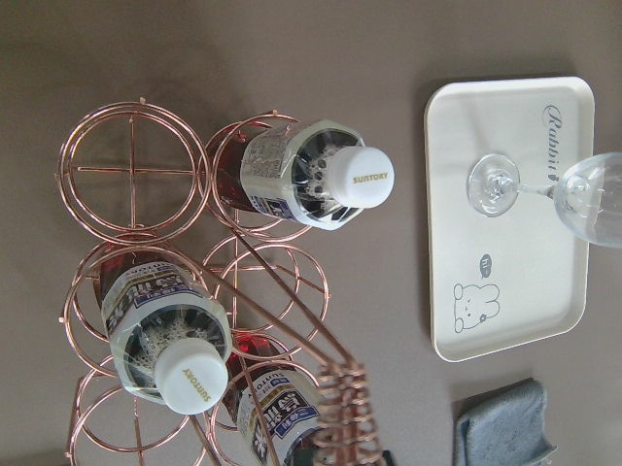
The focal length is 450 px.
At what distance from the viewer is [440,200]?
0.482 m

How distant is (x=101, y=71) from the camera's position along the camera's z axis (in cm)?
36.1

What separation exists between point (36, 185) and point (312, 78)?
25.1 centimetres

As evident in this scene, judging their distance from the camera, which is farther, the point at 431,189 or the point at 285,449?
the point at 431,189

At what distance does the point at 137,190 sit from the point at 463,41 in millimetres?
349

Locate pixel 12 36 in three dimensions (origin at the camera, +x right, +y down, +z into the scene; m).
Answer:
(-0.225, -0.150, 0.337)

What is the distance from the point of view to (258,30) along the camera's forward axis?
15.48 inches

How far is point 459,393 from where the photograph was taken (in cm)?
54.0

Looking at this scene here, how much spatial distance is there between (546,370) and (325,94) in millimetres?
449

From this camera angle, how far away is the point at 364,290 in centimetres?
47.4

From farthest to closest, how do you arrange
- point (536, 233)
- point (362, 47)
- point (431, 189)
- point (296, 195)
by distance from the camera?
point (536, 233) → point (431, 189) → point (362, 47) → point (296, 195)

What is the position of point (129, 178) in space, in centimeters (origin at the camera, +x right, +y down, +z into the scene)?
(-15.3, -4.9, 38.2)

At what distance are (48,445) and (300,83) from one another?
1.296 ft

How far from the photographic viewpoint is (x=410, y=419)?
0.523 metres

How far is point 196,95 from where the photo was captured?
38.7 cm

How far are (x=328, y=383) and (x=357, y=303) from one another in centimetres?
24.2

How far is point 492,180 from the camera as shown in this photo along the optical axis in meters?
0.493

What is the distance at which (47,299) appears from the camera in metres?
0.377

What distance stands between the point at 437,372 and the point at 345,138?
1.219 ft

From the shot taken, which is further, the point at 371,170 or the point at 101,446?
the point at 101,446

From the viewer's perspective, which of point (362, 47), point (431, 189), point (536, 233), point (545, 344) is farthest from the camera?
point (545, 344)

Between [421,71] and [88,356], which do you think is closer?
[88,356]

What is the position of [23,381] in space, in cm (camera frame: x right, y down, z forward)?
(-24.4, 12.4, 38.2)
